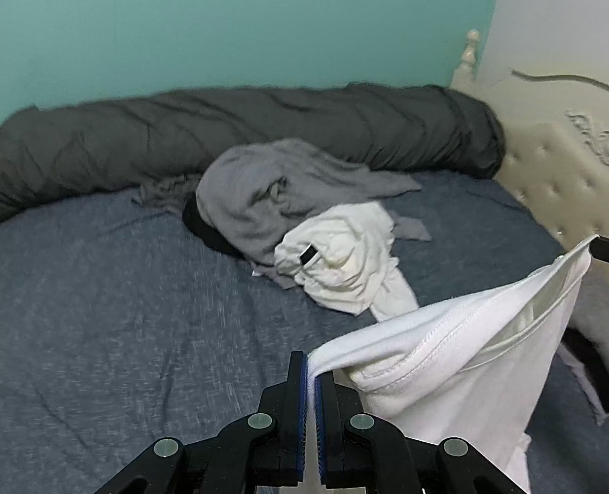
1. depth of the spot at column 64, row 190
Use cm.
About 61.1 cm from the camera.
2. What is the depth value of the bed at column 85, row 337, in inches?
Close to 15.3 in.
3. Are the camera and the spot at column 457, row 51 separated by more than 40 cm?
yes
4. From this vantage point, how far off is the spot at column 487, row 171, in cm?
I'd estimate 92.6 cm.
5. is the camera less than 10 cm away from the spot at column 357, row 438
yes
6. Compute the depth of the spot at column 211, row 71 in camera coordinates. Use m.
Somewhere near 0.832 m.
